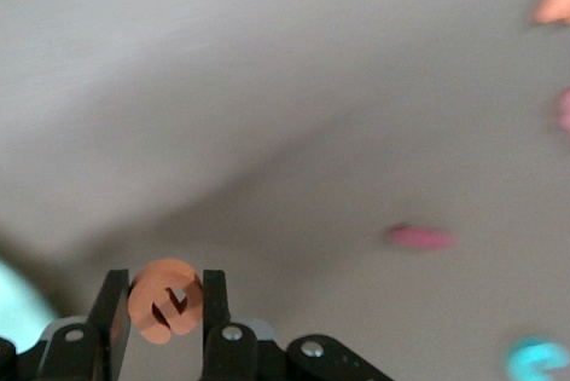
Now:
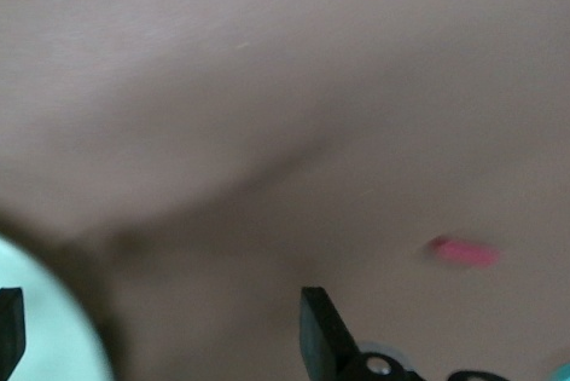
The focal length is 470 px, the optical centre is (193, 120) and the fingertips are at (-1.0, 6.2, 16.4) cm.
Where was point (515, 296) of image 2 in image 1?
[469, 278]
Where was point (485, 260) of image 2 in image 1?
[441, 244]
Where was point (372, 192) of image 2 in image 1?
[338, 184]
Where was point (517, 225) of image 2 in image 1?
[470, 209]
